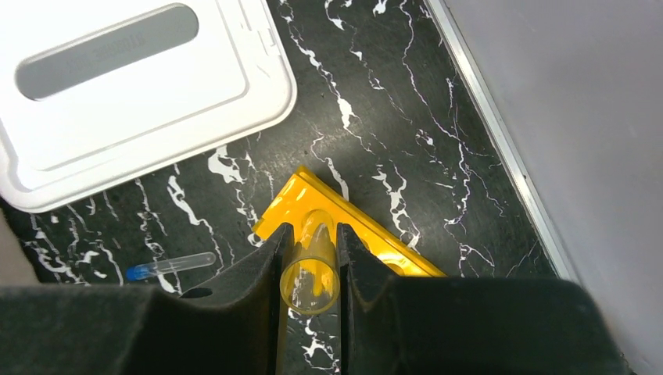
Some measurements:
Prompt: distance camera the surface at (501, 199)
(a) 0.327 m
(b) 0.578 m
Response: (a)

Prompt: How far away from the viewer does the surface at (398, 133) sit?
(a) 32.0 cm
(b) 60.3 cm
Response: (a)

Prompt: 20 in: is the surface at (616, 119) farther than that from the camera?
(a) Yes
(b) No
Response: (b)

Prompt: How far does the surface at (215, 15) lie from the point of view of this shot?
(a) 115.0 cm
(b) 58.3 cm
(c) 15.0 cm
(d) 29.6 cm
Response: (d)

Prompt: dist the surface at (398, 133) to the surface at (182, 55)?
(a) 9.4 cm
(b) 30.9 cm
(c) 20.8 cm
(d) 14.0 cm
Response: (c)

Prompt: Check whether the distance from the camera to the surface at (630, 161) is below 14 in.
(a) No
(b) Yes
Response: (b)

